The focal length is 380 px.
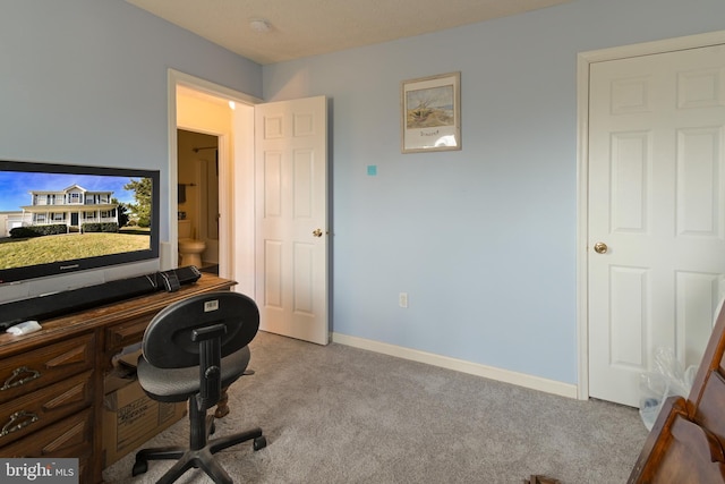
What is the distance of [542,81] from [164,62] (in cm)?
249

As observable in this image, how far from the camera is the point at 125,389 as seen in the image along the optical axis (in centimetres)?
181

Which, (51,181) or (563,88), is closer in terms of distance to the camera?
(51,181)

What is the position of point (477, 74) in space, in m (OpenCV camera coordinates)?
(0.79, -1.15, 2.59)

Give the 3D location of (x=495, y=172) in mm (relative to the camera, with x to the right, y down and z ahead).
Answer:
(912, -473, 2580)

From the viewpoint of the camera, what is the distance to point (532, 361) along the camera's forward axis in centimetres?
254

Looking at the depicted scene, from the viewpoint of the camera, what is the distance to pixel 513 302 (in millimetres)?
2594

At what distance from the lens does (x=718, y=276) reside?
204cm

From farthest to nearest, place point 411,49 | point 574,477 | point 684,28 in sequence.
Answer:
point 411,49 → point 684,28 → point 574,477

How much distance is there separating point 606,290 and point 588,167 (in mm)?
766

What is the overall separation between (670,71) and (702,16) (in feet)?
0.98

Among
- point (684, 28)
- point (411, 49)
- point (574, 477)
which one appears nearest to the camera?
point (574, 477)

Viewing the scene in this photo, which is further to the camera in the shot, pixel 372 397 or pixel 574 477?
pixel 372 397

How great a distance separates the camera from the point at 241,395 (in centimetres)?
238

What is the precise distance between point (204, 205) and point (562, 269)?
18.7 feet

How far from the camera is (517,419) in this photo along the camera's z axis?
2148 millimetres

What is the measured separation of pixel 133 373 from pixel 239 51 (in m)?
2.57

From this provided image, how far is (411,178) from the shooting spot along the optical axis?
9.43 feet

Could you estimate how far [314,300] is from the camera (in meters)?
3.23

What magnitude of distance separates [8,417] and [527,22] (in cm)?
326

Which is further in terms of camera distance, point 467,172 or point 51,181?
point 467,172

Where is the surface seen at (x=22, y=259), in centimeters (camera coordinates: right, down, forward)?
(-157, 8, 173)

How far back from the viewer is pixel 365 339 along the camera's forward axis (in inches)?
125
